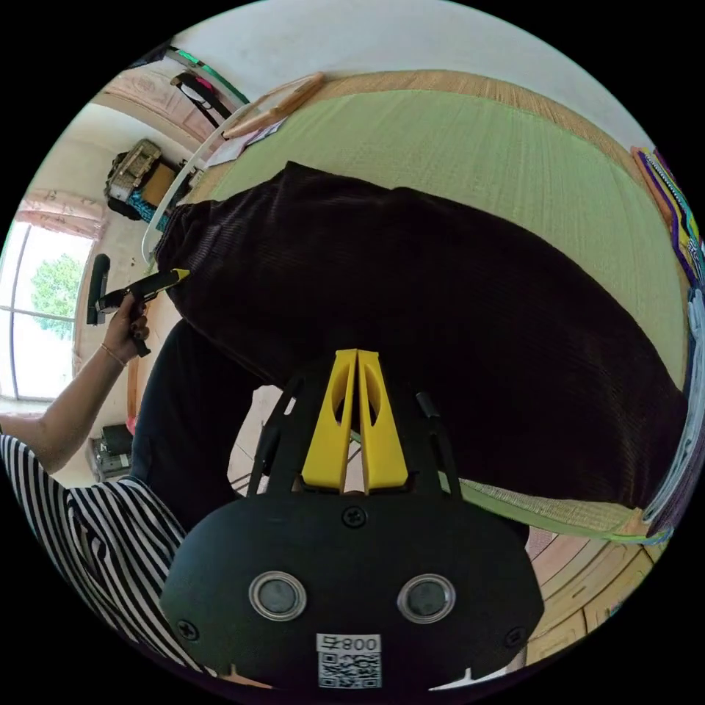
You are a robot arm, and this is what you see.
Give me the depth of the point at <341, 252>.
25.1 centimeters
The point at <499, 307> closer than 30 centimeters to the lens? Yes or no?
yes
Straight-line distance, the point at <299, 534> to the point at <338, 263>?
27.2 centimeters
